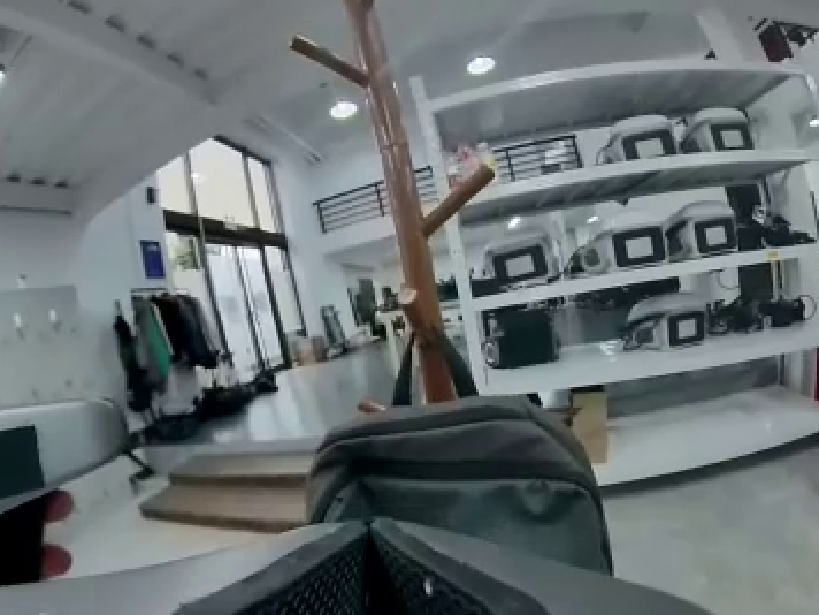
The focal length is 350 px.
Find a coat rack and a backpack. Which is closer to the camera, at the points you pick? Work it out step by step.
Coat rack: at (376, 51), depth ≈ 30.2 cm
Backpack: at (493, 468), depth ≈ 25.2 cm
Depths: 25.2 < 30.2
Closer to the camera: backpack
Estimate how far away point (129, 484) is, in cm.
253.4
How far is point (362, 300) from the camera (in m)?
9.071
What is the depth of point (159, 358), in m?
2.983
